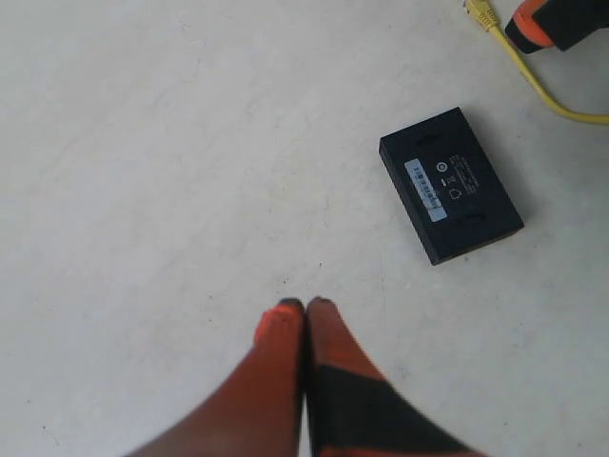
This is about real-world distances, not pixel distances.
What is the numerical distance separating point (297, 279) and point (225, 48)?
177 millimetres

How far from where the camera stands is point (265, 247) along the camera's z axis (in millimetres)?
296

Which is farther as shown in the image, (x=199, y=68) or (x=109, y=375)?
(x=199, y=68)

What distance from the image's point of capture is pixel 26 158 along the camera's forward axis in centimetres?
33.2

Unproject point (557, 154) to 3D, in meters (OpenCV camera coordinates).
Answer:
(0.157, -0.033, 0.293)

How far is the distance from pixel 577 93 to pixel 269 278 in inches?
9.00

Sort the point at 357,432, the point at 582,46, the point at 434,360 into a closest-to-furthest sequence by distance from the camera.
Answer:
1. the point at 357,432
2. the point at 434,360
3. the point at 582,46

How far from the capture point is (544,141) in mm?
296

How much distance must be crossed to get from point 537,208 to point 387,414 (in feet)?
0.83

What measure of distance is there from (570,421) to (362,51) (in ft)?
0.84

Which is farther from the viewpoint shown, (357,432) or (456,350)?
(456,350)

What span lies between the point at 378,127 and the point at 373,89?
1.09 inches

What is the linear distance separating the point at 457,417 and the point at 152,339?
0.596 ft

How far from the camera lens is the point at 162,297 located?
11.58 inches

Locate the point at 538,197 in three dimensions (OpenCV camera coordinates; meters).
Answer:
(0.142, -0.006, 0.287)

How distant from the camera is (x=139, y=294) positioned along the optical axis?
296 millimetres

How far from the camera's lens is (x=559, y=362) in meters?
0.26

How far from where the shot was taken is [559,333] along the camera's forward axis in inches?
10.42

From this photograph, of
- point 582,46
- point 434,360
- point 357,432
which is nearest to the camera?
point 357,432

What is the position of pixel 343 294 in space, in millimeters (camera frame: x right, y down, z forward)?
(24, 53, 283)

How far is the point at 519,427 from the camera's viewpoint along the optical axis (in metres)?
0.25

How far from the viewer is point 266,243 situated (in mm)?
297

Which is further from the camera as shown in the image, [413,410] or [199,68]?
[199,68]
